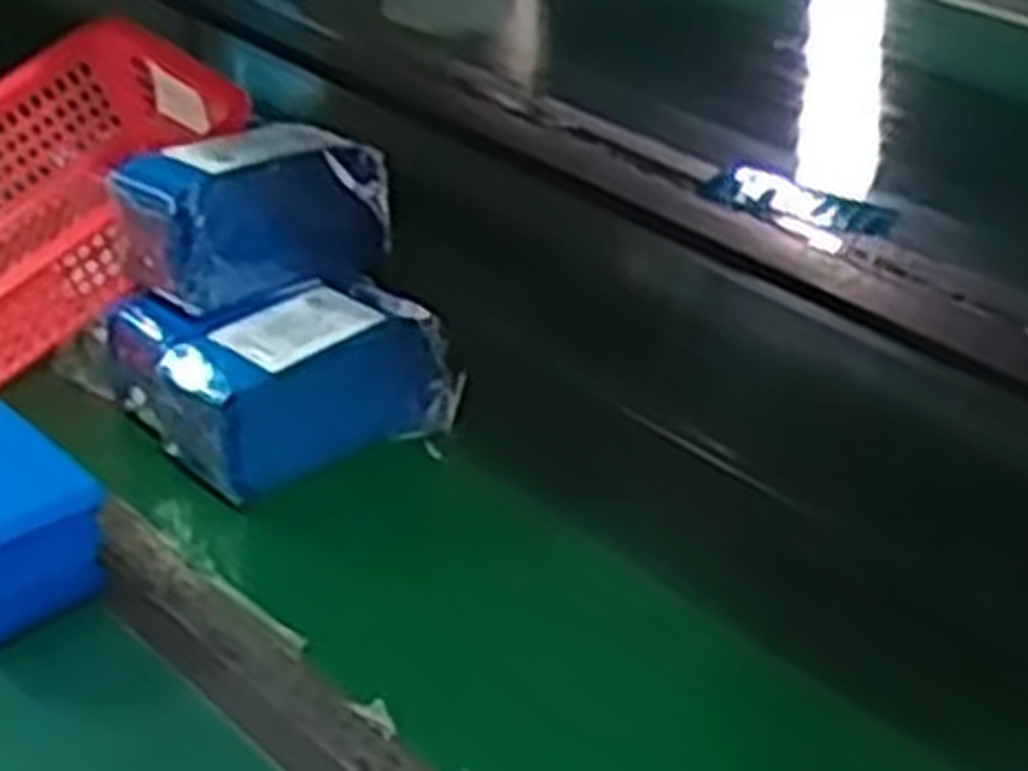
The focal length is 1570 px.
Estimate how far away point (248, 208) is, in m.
0.75
